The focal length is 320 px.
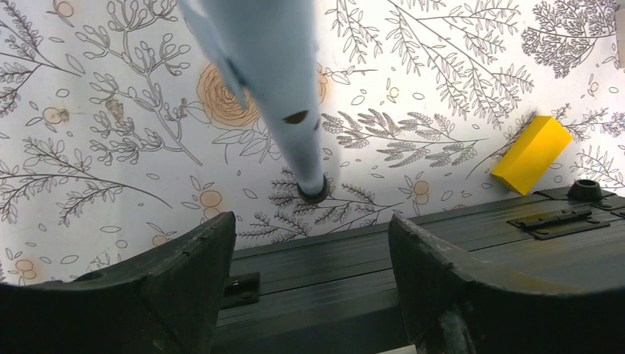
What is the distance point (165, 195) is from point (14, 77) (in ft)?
0.31

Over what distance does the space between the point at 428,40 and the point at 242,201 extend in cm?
15.0

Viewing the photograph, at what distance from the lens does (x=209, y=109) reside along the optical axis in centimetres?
18.0

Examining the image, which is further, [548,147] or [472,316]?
[548,147]

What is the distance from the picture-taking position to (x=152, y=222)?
0.19 meters

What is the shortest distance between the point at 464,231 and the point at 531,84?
0.11 m

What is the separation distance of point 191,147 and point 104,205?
6.3 centimetres

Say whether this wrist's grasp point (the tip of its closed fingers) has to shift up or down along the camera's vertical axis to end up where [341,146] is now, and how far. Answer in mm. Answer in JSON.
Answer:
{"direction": "up", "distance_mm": 40}

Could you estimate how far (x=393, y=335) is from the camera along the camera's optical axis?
0.12 m

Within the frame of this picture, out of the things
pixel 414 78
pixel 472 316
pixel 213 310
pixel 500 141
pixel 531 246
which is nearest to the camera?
pixel 472 316

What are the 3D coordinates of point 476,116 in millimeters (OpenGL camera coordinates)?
(107, 42, -208)

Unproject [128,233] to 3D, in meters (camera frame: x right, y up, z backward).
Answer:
(-0.114, -0.032, -0.193)

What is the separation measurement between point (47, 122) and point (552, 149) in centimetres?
30.8

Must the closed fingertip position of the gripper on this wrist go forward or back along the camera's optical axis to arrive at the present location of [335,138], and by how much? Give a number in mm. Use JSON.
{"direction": "forward", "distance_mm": 48}

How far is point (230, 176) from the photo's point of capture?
19.3cm

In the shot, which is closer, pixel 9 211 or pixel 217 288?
pixel 217 288

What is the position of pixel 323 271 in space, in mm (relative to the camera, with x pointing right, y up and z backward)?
(5, -47, -164)

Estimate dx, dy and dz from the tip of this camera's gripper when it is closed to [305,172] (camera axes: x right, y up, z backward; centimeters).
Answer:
(-0.3, 2.3, -3.9)

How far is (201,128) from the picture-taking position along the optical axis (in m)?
0.18

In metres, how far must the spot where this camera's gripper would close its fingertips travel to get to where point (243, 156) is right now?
0.07

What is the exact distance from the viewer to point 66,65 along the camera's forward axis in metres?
0.16

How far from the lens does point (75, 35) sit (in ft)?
0.52

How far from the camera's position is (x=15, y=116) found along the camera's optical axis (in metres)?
0.17

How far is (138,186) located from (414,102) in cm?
17.5

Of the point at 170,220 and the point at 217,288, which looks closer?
the point at 217,288

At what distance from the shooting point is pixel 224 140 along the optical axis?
0.19m

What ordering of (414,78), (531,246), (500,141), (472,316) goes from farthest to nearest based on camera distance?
1. (500,141)
2. (414,78)
3. (531,246)
4. (472,316)
